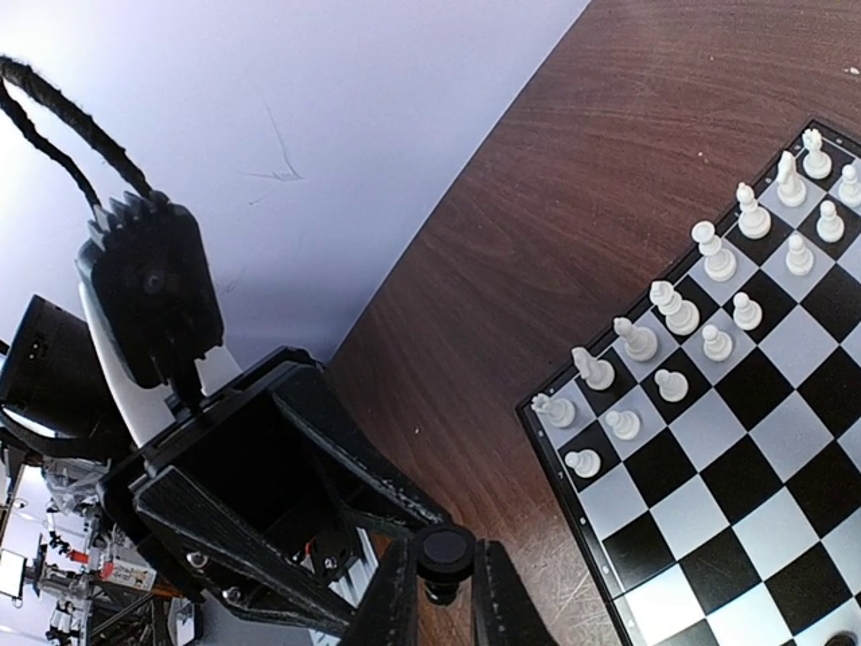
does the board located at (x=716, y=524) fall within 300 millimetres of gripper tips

yes

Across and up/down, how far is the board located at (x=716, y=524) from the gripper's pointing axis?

right 130 millimetres, down 71 millimetres

